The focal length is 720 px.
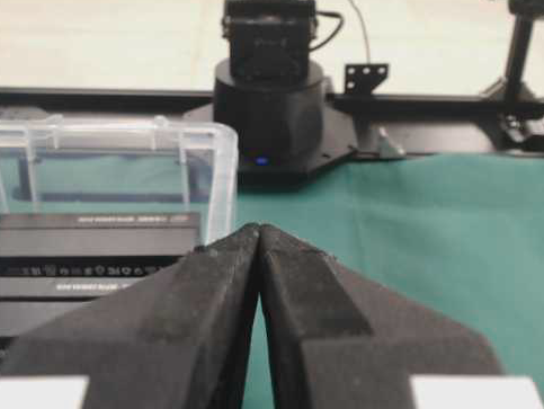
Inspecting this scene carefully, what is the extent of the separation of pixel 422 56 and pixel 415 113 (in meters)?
1.950

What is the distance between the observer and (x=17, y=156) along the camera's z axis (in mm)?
526

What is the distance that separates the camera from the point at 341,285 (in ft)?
0.375

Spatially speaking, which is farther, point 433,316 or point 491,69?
point 491,69

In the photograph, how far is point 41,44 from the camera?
2.761 metres

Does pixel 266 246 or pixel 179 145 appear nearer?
pixel 266 246

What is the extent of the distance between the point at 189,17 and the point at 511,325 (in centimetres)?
271.4

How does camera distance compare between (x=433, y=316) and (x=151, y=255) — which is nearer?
(x=433, y=316)

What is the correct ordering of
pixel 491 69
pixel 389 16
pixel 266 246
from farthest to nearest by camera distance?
pixel 389 16 > pixel 491 69 > pixel 266 246

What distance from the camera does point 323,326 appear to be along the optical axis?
0.098 m

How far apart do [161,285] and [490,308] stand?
524 millimetres

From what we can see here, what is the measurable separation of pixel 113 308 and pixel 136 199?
471mm

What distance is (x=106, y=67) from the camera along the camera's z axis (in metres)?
2.585

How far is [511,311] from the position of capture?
1.935 ft

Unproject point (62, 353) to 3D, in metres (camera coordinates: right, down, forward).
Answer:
(-0.025, 0.018, 0.084)

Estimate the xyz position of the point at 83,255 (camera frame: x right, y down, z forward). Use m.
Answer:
(-0.123, 0.033, 0.464)

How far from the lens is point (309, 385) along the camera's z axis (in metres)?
0.082

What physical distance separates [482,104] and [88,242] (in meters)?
0.619

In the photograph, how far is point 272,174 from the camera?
751 mm

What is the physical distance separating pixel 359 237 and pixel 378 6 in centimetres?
284.1

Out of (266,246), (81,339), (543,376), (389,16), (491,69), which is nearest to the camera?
(81,339)

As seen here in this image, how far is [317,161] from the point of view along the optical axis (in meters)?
0.772

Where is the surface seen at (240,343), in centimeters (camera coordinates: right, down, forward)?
(-0.6, 2.7, 13.7)
